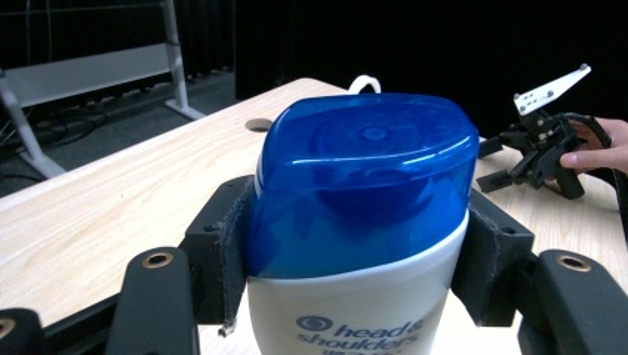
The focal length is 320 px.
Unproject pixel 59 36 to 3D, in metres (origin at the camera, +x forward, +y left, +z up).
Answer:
(1.485, 1.179, 0.658)

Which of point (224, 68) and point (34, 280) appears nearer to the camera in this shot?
point (34, 280)

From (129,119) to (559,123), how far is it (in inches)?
73.88

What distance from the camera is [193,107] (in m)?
1.886

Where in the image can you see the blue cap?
(362, 173)

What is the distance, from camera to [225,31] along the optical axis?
7.350 feet

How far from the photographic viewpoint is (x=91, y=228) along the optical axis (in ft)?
1.068

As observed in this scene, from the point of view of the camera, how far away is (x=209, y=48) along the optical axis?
219.9 cm

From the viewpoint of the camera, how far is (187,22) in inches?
78.44

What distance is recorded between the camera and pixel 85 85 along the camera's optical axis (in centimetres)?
142.0

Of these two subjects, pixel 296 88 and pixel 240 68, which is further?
pixel 240 68

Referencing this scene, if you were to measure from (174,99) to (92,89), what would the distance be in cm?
49.3

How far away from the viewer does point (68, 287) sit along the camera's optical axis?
0.273m

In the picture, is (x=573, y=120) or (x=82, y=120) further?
(x=82, y=120)

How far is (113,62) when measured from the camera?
1479mm

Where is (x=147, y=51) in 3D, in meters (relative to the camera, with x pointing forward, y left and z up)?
(1.583, 0.821, 0.627)

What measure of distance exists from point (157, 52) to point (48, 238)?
158.2 centimetres

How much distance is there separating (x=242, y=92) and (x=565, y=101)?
1.377 m
